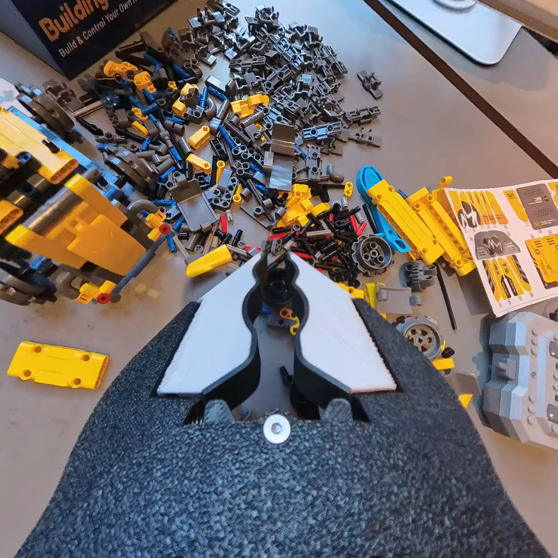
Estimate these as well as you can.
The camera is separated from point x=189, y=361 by 7 centimetres.
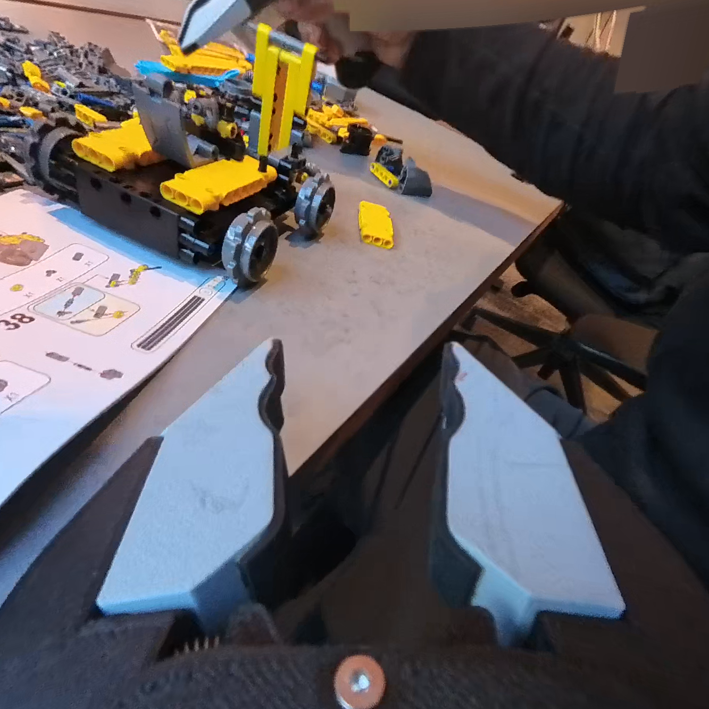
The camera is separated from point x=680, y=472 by 19 centimetres.
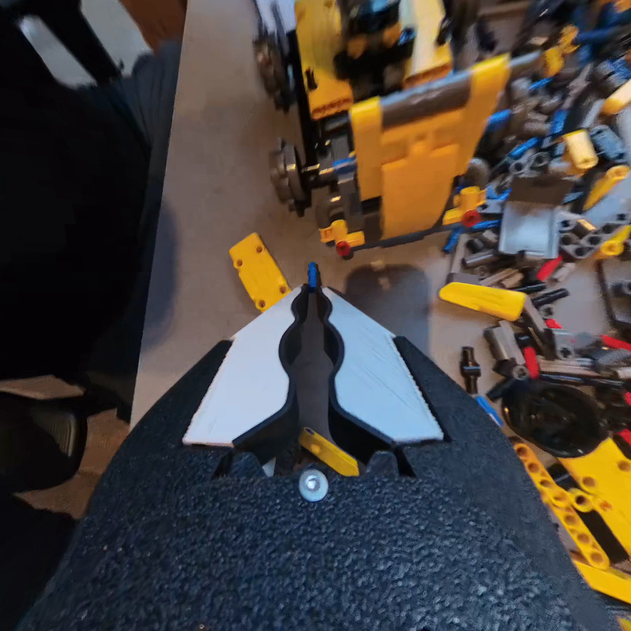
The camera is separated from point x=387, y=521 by 5 centimetres.
